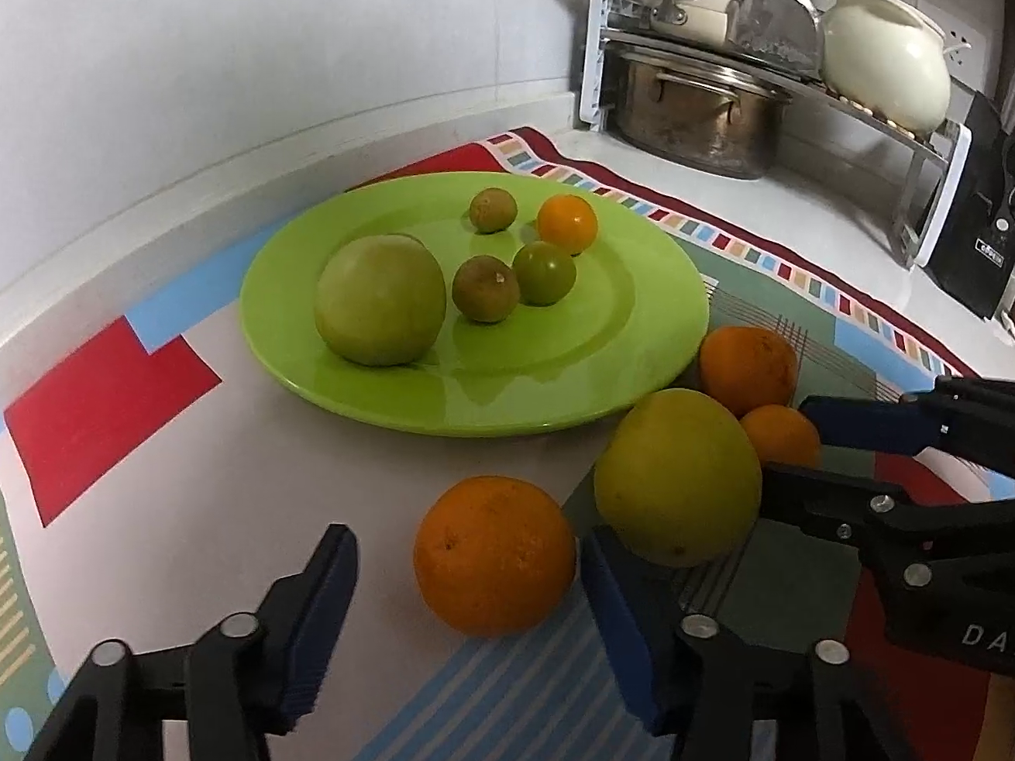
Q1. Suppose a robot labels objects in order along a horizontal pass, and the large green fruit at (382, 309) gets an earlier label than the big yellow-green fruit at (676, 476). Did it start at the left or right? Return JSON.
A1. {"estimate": "left"}

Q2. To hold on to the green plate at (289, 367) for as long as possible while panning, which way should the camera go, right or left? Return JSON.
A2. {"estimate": "left"}

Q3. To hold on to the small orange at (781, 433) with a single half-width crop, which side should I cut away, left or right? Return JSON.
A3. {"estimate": "left"}

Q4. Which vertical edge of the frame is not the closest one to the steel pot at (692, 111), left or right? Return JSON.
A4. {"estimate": "left"}

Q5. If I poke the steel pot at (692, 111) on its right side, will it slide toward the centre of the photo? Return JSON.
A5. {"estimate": "yes"}

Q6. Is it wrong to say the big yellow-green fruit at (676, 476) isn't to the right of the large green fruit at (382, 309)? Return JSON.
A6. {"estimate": "yes"}

